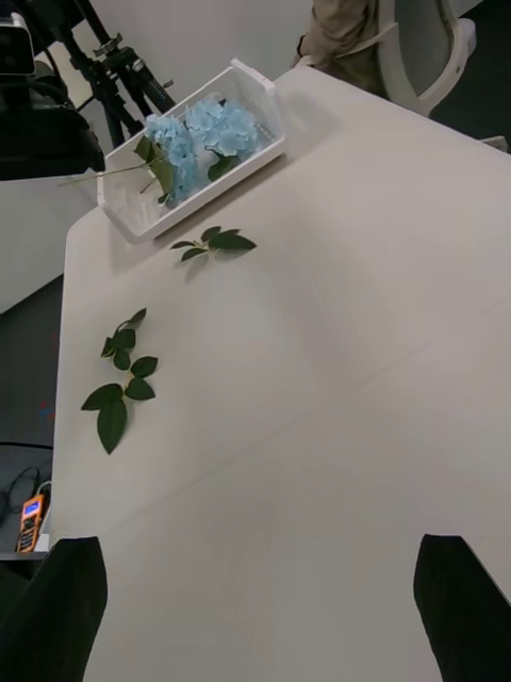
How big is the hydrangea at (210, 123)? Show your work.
Physical size: about 14.3 cm
Edges: (185, 116), (258, 137)
Size in the image = sqrt((258 - 185)^2 + (137 - 116)^2) = 76 px
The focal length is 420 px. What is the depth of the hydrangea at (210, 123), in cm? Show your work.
Depth = focal length * physical size / size in the image = 420 * 14.3 / 76 = 79.0 cm
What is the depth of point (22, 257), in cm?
258.0
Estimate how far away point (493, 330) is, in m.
0.391
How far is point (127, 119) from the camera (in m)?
1.105
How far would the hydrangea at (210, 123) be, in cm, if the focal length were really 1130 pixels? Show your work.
Depth = focal length * physical size / size in the image = 1130 * 14.3 / 76 = 212.6 cm
